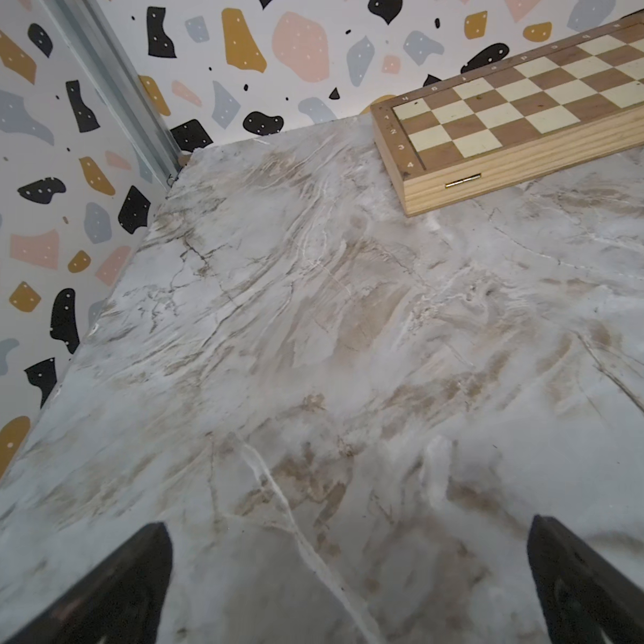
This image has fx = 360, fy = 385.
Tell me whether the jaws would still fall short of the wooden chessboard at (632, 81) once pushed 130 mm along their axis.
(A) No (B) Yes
B
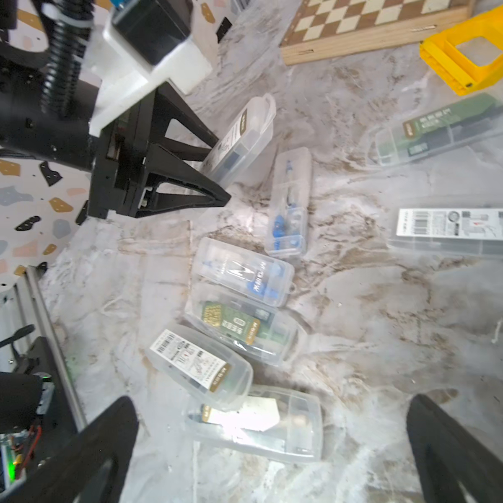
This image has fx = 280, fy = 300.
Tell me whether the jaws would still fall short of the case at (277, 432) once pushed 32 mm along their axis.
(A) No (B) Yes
B
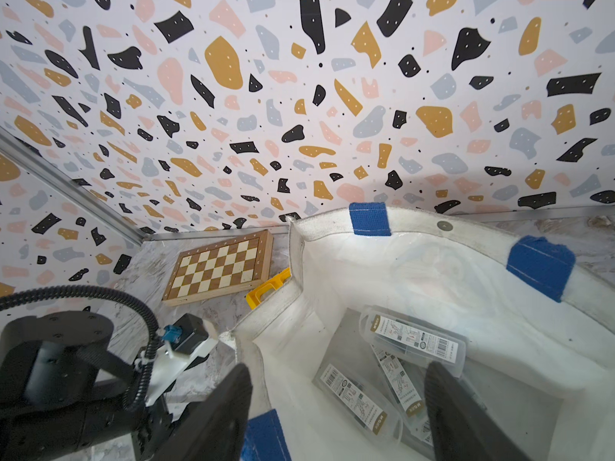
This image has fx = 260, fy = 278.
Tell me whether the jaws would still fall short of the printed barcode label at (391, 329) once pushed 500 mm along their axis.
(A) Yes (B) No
B
